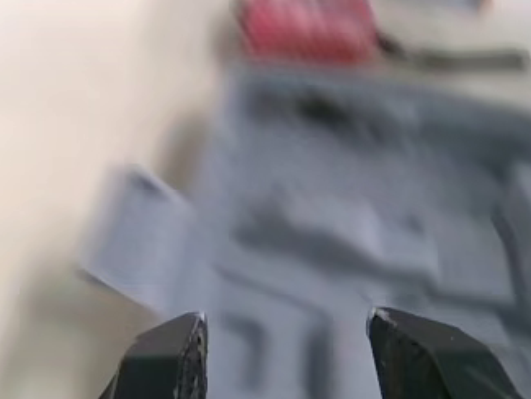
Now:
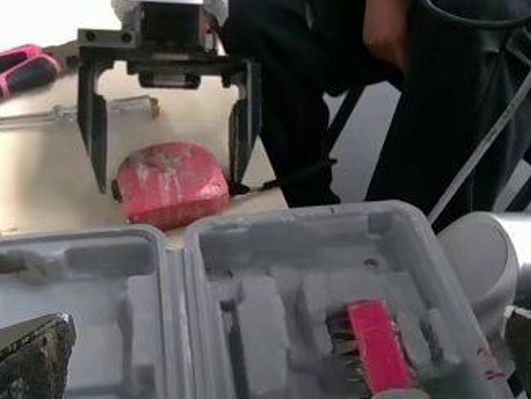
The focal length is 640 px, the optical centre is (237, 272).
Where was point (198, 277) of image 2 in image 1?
out of view
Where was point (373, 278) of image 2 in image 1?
out of view
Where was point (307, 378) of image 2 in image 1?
out of view
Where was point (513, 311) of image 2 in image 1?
on the gripper
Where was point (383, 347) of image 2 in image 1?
out of view
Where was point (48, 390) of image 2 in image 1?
on the gripper
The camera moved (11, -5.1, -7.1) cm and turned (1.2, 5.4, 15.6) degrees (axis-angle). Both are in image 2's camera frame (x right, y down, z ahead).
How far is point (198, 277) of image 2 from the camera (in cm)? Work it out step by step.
Match in image 1: out of view, so can't triangulate
Estimated depth ≈ 28.1 cm
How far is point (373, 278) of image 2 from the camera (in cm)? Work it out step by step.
Match in image 1: out of view, so can't triangulate
Estimated depth ≈ 28.1 cm
